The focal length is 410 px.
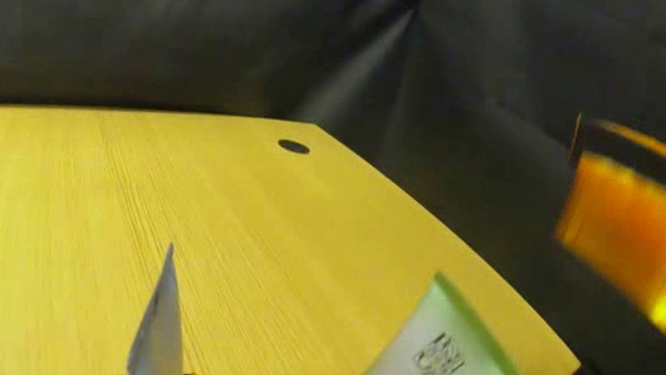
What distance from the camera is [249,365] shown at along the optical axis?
23.4 cm

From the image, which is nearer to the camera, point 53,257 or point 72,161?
point 53,257

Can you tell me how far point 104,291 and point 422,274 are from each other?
1.054 ft

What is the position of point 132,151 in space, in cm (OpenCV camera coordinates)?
(-24.0, -5.3, 44.3)

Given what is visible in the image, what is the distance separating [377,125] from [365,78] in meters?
0.113

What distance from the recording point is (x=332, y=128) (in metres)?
0.842

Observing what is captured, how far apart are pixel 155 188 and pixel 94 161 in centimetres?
8.6

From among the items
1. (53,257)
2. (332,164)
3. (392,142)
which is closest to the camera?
(53,257)

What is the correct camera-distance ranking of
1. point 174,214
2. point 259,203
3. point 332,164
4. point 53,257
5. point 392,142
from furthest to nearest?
point 392,142 → point 332,164 → point 259,203 → point 174,214 → point 53,257

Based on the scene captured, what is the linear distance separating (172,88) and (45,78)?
0.211m

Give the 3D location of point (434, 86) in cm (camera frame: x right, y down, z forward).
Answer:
(24.5, -25.1, 87.2)

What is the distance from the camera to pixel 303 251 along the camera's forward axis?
382 millimetres

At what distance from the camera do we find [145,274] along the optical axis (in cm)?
26.8

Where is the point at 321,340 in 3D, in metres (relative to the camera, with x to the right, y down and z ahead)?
(-0.002, 0.127, 0.283)

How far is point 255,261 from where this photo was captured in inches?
13.38

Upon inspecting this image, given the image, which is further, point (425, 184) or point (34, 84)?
point (425, 184)

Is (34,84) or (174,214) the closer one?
(174,214)

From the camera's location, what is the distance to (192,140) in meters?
0.537

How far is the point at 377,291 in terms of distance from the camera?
0.368m

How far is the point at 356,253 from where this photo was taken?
41.5cm

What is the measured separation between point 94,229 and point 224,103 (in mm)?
452

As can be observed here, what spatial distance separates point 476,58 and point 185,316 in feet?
3.000

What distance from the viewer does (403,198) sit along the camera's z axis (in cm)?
61.7
